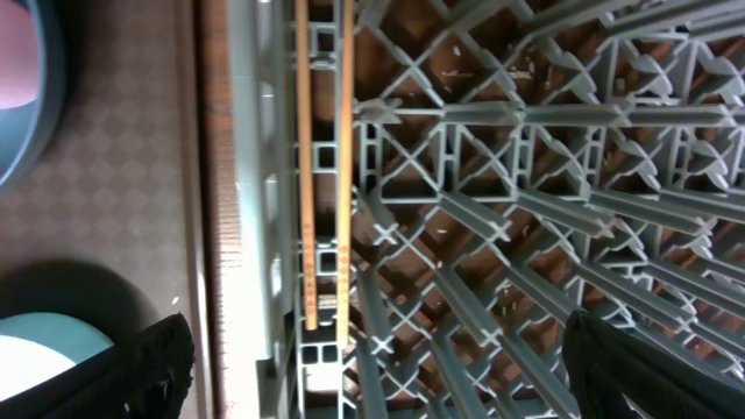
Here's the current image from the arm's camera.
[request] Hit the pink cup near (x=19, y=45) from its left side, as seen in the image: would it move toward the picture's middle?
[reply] yes
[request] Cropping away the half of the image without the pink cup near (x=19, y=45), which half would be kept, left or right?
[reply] left
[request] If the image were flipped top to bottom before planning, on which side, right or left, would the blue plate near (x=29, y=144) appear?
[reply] left
